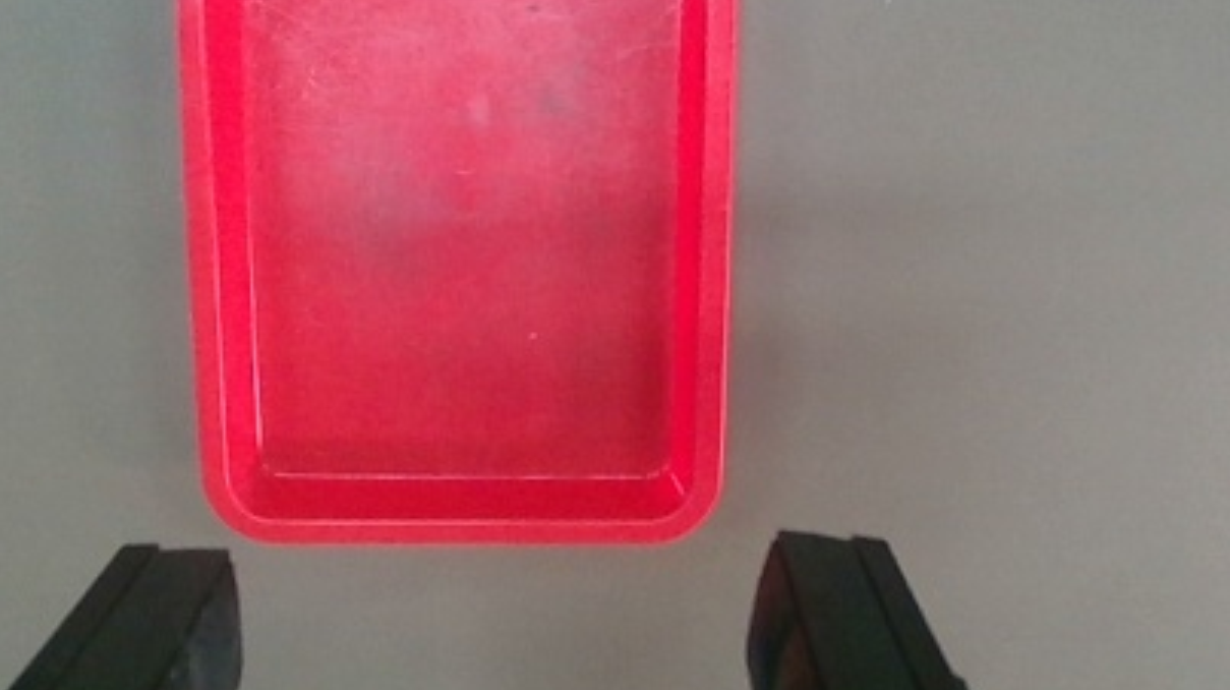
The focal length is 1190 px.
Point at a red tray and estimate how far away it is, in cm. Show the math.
Position in the image: (462, 80)
Opposite edges: (191, 207), (728, 212)
Apparent size = sqrt((728 - 191)^2 + (212 - 207)^2) = 537 px
Real size: about 26.2 cm
Distance from the camera = focal length * real size / apparent size = 1190 * 26.2 / 537 = 58.1 cm
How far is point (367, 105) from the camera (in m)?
0.592
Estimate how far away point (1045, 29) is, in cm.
59.1
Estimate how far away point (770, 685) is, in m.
0.240
